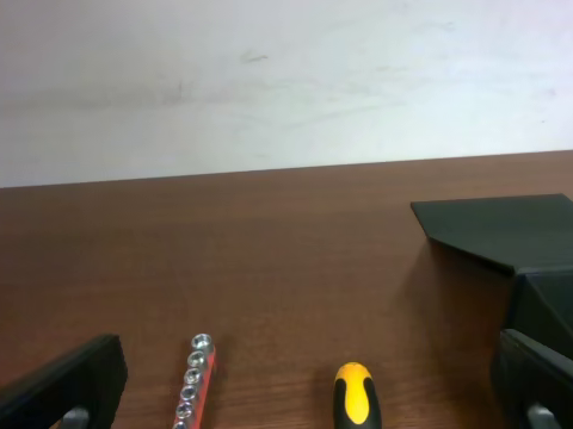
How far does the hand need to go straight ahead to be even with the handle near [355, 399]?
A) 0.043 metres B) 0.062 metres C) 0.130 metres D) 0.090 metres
D
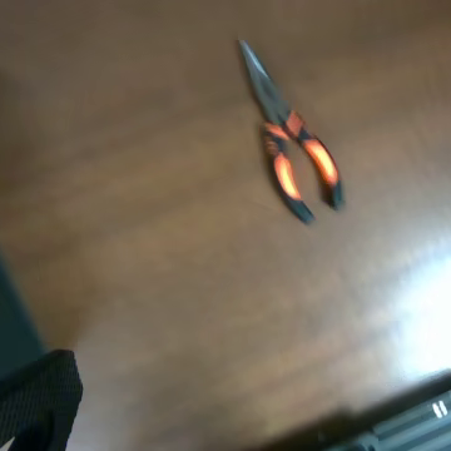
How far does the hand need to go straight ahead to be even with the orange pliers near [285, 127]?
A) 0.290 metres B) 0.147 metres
A
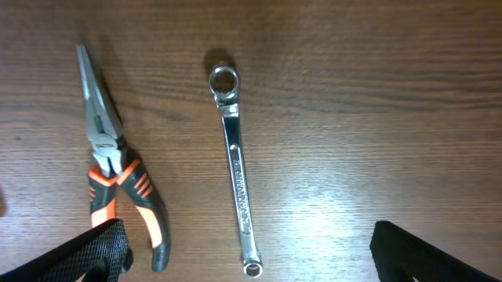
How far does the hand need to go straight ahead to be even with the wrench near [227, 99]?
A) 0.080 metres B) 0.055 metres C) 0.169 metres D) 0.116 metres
A
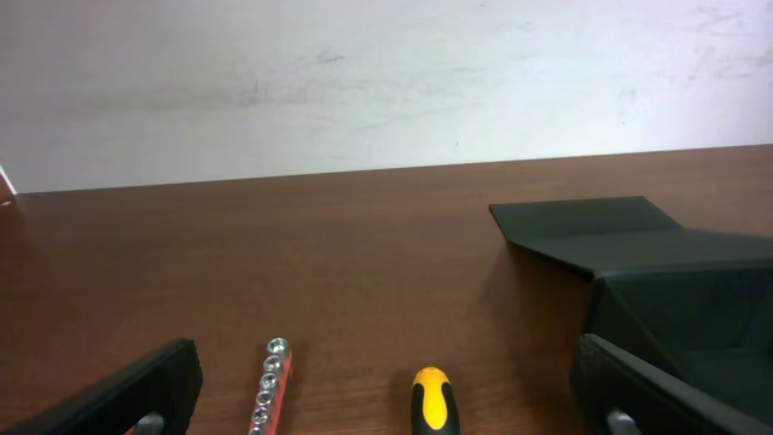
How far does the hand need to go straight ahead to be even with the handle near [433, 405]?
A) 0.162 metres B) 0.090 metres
B
